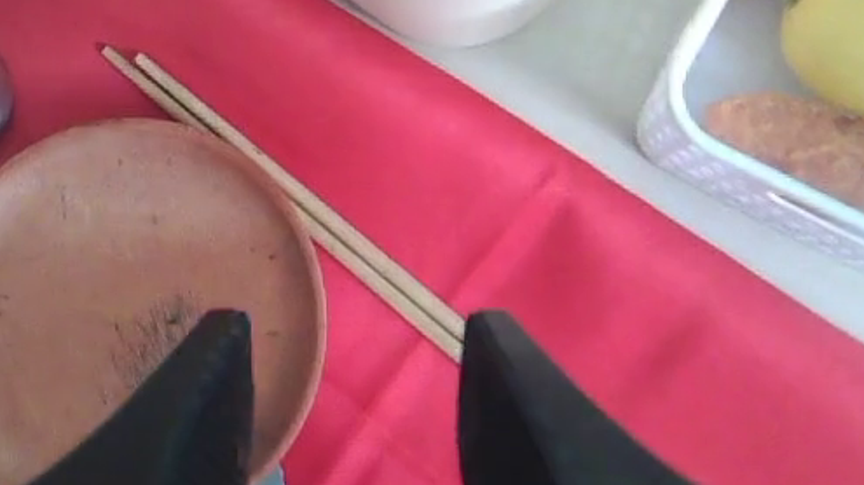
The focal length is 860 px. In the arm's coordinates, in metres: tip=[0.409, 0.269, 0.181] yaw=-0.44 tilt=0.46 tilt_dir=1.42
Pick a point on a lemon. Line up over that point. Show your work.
Lemon: at (863, 18)
Going straight down, the gripper lands at: (419, 273)
Offset right in the image ≈ 0.137 m
Offset up in the image ≈ 0.084 m
Image right, in the arm's axes = (cos(yaw), sin(yaw)) = (cos(-0.44), sin(-0.44)) = (0.905, -0.426)
Image up, in the arm's axes = (-sin(yaw), cos(yaw)) = (0.426, 0.905)
Move = offset right * image right + offset up * image up = 0.137 * (0.905, -0.426) + 0.084 * (0.426, 0.905) = (0.160, 0.018) m
Goal = tip + move = (0.409, 0.269) + (0.160, 0.018) = (0.569, 0.287) m
Length of the move = sqrt(0.160^2 + 0.018^2) = 0.161 m
Already lined up (within 0.02 m)? 0.161 >= 0.02, so no
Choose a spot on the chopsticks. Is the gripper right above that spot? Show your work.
Chopsticks: at (292, 189)
Going straight down, the gripper lands at: (419, 273)
Offset right in the image ≈ -0.048 m
Offset up in the image ≈ 0.029 m
Image right, in the arm's axes = (cos(yaw), sin(yaw)) = (cos(-0.44), sin(-0.44)) = (0.905, -0.426)
Image up, in the arm's axes = (-sin(yaw), cos(yaw)) = (0.426, 0.905)
Move = offset right * image right + offset up * image up = -0.048 * (0.905, -0.426) + 0.029 * (0.426, 0.905) = (-0.031, 0.047) m
Goal = tip + move = (0.409, 0.269) + (-0.031, 0.047) = (0.378, 0.316) m
Length of the move = sqrt((-0.031)^2 + 0.047^2) = 0.056 m
Lined up (within 0.02 m)? 0.056 >= 0.02, so no
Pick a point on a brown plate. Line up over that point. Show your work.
Brown plate: at (121, 292)
Going straight down, the gripper lands at: (419, 273)
Offset right in the image ≈ -0.111 m
Offset up in the image ≈ -0.010 m
Image right, in the arm's axes = (cos(yaw), sin(yaw)) = (cos(-0.44), sin(-0.44)) = (0.905, -0.426)
Image up, in the arm's axes = (-sin(yaw), cos(yaw)) = (0.426, 0.905)
Move = offset right * image right + offset up * image up = -0.111 * (0.905, -0.426) + (-0.010) * (0.426, 0.905) = (-0.105, 0.038) m
Goal = tip + move = (0.409, 0.269) + (-0.105, 0.038) = (0.304, 0.307) m
Length of the move = sqrt((-0.105)^2 + 0.038^2) = 0.112 m
Already lined up (within 0.02 m)? 0.112 >= 0.02, so no
